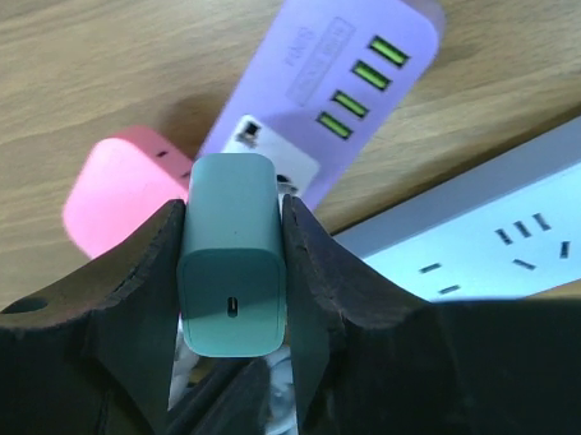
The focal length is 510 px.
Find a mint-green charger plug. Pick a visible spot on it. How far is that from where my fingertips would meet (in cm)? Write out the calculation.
Where the fingertips would meet: pixel (235, 211), depth ≈ 14.9 cm
Mint-green charger plug: pixel (231, 273), depth ≈ 12.5 cm
Ahead = object depth - fingertip depth = 12.5 - 14.9 = -2.4 cm
Right of the fingertips ≈ 0.0 cm
Down from the fingertips ≈ 1.2 cm
Total distance = √(ahead² + right² + down²) = √((-2.4)² + 0.0² + 1.2²) = 2.7 cm
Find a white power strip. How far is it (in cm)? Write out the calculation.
Location: (558, 212)
Edges: (496, 158), (557, 284)
Apparent size = √((557 - 496)² + (284 - 158)²) = 140 px
Physical size ≈ 4.7 cm
Depth = focal length × physical size / apparent size = 510 × 4.7 / 140 = 17.1 cm
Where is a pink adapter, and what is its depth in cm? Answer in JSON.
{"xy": [135, 171], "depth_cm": 19.0}
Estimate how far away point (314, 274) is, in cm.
9.0
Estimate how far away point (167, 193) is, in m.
0.189
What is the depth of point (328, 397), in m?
0.064
